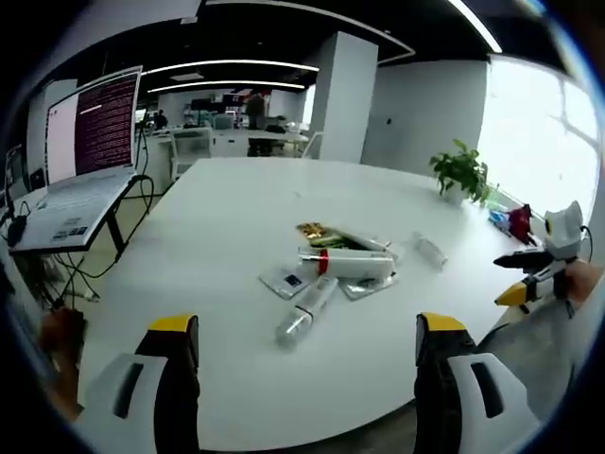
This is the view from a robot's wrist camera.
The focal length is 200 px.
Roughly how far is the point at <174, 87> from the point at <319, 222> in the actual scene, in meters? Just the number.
6.673
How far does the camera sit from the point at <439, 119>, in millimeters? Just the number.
2093
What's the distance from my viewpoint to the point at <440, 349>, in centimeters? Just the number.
6.1
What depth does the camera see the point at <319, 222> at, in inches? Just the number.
19.4
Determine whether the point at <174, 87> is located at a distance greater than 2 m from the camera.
Yes
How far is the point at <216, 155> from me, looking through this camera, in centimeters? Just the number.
211.2
